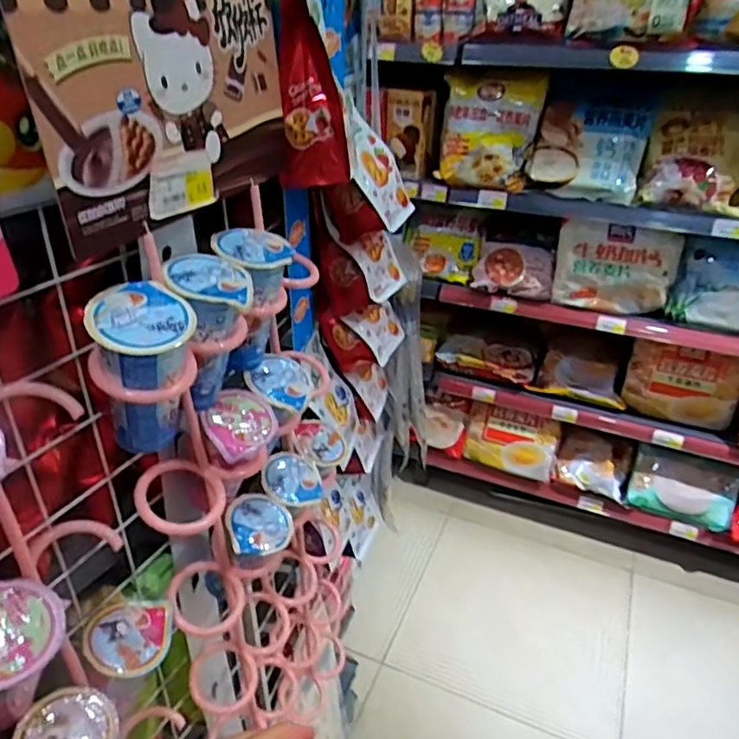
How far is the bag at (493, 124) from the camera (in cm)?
158.2
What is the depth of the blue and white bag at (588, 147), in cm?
153.6
